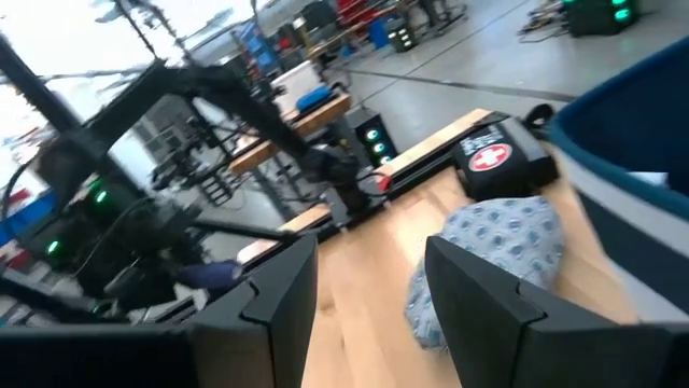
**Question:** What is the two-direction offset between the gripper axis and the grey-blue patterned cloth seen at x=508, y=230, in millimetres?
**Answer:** right: 188 millimetres; down: 135 millimetres

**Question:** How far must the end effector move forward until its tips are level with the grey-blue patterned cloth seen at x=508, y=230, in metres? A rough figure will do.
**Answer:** ~0.28 metres

